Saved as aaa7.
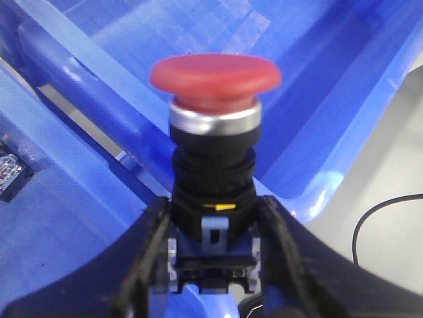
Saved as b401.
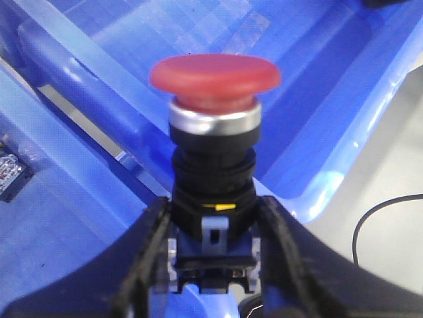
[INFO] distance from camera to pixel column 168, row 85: 9 cm
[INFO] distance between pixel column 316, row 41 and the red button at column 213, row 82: 47 cm
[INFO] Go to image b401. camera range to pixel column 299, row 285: 6 cm
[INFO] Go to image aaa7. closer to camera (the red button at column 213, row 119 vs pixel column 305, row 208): the red button at column 213, row 119
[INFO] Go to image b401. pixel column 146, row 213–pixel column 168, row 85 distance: 4 cm
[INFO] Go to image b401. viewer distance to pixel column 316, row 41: 50 cm
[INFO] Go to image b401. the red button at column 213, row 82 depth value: 9 cm
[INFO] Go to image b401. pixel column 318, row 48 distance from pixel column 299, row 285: 49 cm
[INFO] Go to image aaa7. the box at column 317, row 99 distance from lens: 45 cm
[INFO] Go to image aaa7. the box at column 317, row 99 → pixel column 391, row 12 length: 20 cm
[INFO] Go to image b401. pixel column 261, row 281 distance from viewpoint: 10 cm
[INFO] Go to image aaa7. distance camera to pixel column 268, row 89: 10 cm
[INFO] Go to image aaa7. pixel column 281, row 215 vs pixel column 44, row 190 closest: pixel column 281, row 215
